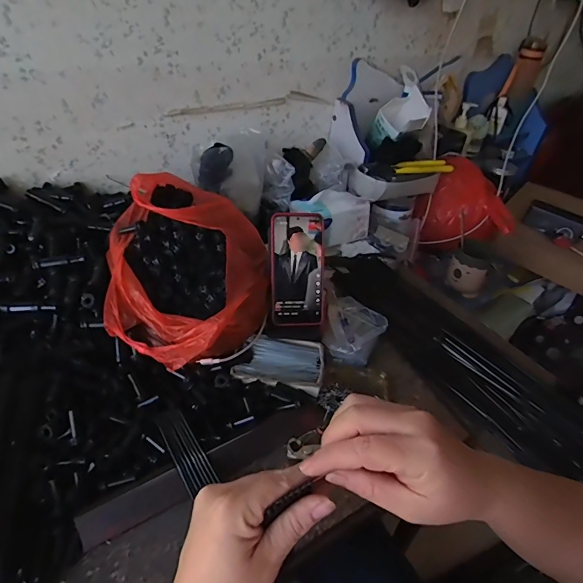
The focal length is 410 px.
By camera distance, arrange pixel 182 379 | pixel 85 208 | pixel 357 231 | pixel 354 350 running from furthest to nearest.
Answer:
pixel 357 231, pixel 85 208, pixel 354 350, pixel 182 379

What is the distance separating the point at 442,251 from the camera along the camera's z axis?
98.3 centimetres

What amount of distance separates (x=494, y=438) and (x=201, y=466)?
15.19 inches

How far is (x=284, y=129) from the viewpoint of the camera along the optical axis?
0.906m

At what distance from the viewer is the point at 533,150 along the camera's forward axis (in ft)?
4.249

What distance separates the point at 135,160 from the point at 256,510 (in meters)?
0.708

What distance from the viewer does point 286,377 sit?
576 millimetres

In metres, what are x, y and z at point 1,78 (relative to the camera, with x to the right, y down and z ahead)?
(-0.424, -0.311, 0.598)

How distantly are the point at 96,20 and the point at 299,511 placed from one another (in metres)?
0.724

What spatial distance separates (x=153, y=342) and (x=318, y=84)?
2.185ft

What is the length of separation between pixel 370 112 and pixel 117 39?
1.897 ft

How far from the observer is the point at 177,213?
60.2cm

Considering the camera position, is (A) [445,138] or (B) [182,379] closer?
(B) [182,379]

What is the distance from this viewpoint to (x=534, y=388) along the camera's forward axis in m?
0.606

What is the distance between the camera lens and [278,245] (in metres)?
0.596

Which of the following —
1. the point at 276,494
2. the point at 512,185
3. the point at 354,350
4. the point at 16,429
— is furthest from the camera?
the point at 512,185

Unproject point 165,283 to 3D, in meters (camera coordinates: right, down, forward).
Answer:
(-0.177, -0.012, 0.574)

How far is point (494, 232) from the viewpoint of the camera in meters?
0.942

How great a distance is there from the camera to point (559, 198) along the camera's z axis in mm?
1160

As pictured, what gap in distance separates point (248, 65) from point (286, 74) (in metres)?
0.093

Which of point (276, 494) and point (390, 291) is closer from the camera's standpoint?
point (276, 494)

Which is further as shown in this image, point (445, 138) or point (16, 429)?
point (445, 138)

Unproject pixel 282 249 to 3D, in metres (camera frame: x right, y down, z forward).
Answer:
(-0.013, -0.062, 0.598)
